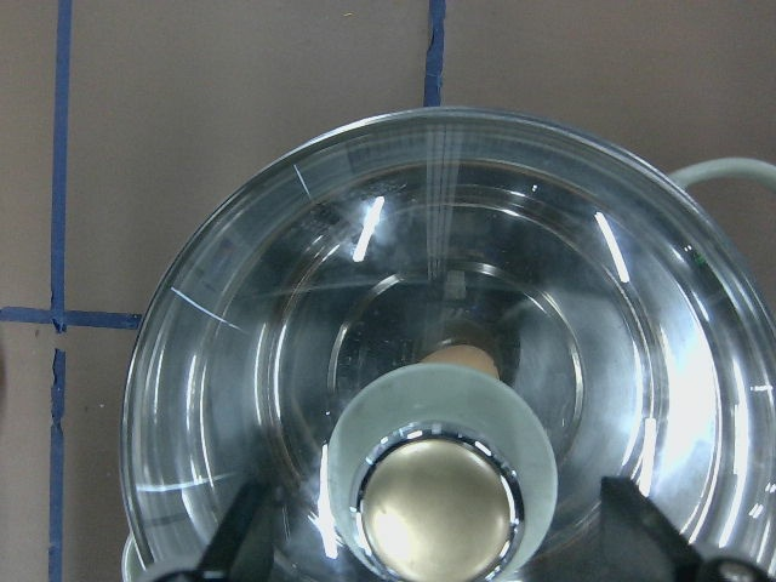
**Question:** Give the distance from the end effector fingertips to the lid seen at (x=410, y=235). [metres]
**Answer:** 0.140

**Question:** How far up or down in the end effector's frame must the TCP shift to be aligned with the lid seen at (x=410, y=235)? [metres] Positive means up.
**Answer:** 0.075

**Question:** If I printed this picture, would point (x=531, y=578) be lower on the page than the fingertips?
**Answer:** yes

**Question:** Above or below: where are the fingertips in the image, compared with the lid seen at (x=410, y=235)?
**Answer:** below

